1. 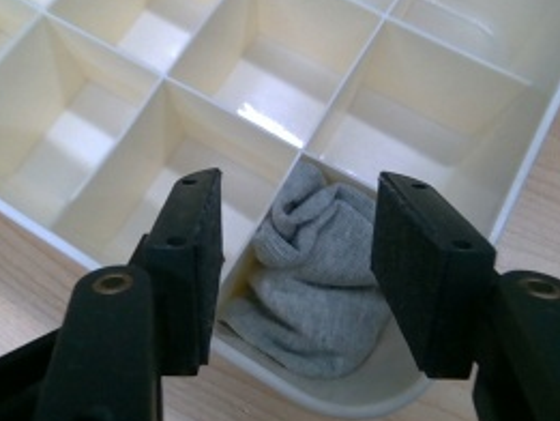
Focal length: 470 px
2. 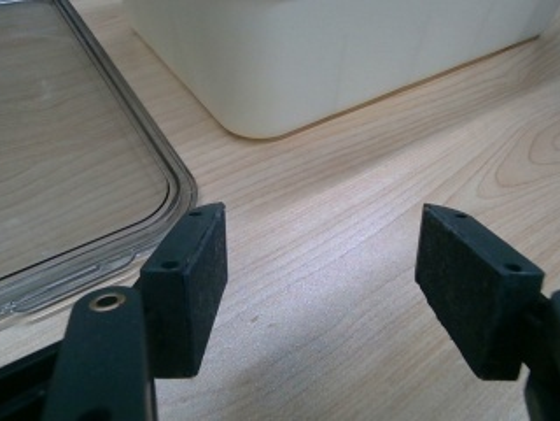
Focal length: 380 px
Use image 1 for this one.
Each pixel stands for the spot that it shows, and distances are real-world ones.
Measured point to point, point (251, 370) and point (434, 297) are 2 in apart.
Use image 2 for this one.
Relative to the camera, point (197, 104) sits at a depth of 9 in.
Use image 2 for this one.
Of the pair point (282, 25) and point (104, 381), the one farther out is point (282, 25).
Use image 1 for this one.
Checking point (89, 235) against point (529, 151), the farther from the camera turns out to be point (89, 235).
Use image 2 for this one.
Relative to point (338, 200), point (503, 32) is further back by 3 in.
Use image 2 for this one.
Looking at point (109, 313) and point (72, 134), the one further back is point (72, 134).
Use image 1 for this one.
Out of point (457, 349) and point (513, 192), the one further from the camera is point (513, 192).
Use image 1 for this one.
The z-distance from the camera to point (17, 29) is 8 in.
